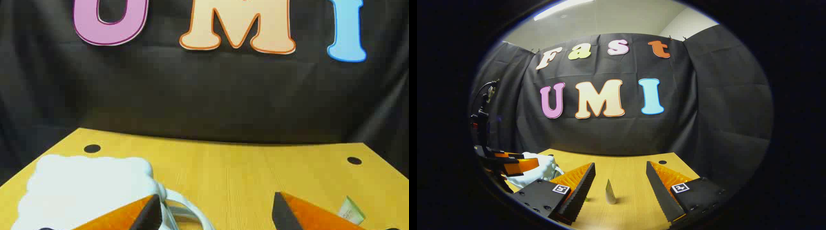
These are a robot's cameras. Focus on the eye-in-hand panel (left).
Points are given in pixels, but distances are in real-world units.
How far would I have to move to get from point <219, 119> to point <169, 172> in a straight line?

Estimated: 10.1 inches.

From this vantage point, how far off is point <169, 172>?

Somewhere near 22.3 inches.

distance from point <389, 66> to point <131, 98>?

Approximately 38.1 inches.

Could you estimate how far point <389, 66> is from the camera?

About 24.3 inches from the camera.

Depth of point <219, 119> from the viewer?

About 27.9 inches from the camera.

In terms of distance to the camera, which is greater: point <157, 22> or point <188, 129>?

Point <188, 129> is the farther one.

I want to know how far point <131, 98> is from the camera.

27.1 inches, roughly.

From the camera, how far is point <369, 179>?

It's 20.3 inches away.

